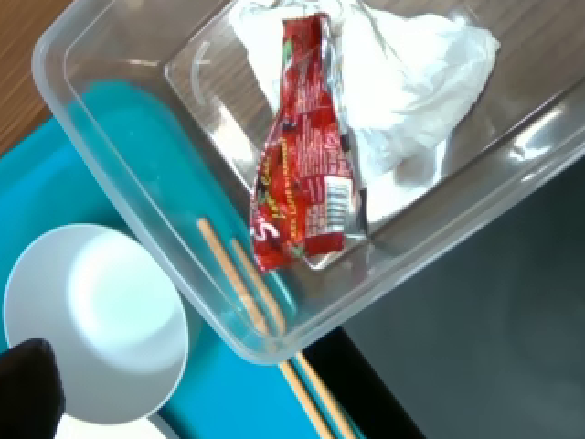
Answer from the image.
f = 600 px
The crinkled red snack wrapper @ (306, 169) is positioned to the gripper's left.
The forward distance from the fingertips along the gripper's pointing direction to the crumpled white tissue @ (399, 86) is 22.7 cm.
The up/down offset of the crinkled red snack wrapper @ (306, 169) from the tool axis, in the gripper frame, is 6.7 cm down.
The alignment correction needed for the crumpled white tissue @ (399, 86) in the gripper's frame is 2.9 cm right and 2.5 cm down.
